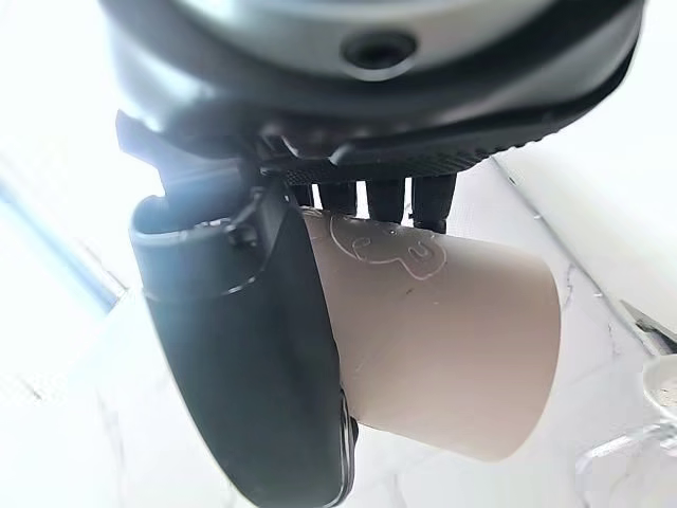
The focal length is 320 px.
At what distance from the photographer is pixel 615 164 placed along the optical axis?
0.948 feet

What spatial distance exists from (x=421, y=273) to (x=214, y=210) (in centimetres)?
6.7

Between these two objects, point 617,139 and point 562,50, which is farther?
point 617,139

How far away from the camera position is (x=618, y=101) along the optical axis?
22.6 cm

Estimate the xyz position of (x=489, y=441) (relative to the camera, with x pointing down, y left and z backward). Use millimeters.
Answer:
(51, -44, -92)

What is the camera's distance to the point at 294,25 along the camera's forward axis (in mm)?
43

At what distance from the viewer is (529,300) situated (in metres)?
0.103

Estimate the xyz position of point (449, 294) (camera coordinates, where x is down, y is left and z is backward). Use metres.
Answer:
(0.010, -0.035, -0.101)

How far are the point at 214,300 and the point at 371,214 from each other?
0.094 m

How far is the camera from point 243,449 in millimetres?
72

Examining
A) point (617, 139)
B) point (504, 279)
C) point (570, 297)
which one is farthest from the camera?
point (570, 297)

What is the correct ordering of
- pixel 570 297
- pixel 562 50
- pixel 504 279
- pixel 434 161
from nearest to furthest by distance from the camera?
pixel 562 50, pixel 434 161, pixel 504 279, pixel 570 297

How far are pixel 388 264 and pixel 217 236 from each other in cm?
5.8

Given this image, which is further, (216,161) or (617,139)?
(617,139)

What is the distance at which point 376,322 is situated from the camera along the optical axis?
0.305 feet

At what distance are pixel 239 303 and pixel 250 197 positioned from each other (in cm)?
2.0

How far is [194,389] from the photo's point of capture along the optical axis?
0.066m

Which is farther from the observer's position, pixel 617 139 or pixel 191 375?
pixel 617 139

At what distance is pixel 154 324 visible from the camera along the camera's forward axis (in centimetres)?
6.2

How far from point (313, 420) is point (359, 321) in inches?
1.15

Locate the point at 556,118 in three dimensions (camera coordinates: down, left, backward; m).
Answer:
(-0.028, -0.042, -0.061)

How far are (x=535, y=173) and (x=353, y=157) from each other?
50.5 centimetres

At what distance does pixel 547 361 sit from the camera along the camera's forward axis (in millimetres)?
95
